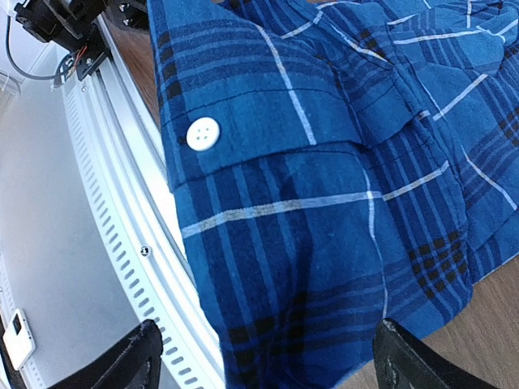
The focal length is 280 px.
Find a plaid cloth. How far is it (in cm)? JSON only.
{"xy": [408, 204], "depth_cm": 15.1}
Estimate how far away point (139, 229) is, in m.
0.25
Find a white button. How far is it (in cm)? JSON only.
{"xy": [203, 137], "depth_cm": 9.3}
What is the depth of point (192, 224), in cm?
8.9
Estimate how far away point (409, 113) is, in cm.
14.9
